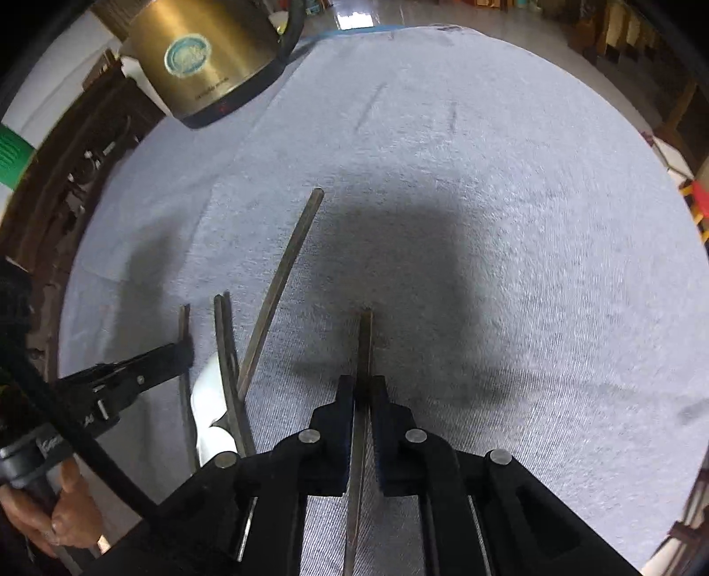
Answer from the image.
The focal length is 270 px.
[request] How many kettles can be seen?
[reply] One
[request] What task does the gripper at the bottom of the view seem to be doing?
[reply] It seems to be picking up or sorting thin sticks that look like chopsticks.
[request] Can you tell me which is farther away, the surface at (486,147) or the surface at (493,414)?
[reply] surface at (486,147)
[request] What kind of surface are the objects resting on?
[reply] They are on a table covered with a plain grey cloth.
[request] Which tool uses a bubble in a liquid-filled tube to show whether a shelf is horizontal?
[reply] A spirit level
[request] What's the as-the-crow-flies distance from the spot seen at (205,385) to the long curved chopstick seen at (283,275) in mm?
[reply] 82
